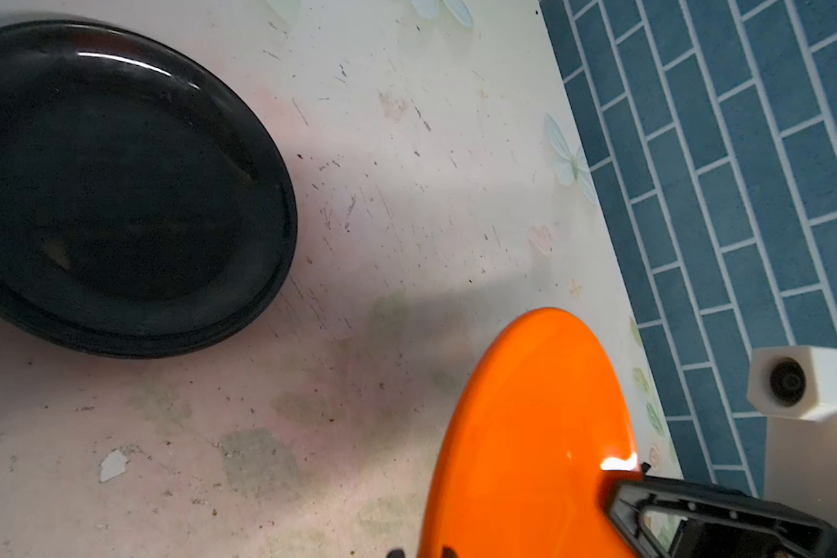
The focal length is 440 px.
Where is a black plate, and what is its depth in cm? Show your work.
Position in the image: (97, 187)
Edges: (27, 330), (168, 47)
Size in pixels = sqrt((168 - 27)^2 + (330 - 47)^2) = 316 px
Actual size: about 14.5 cm
Distance from the camera = focal length * actual size / size in pixels = 440 * 14.5 / 316 = 20.2 cm
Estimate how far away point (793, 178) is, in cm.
47.7
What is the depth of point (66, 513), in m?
0.18
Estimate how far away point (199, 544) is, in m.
0.20
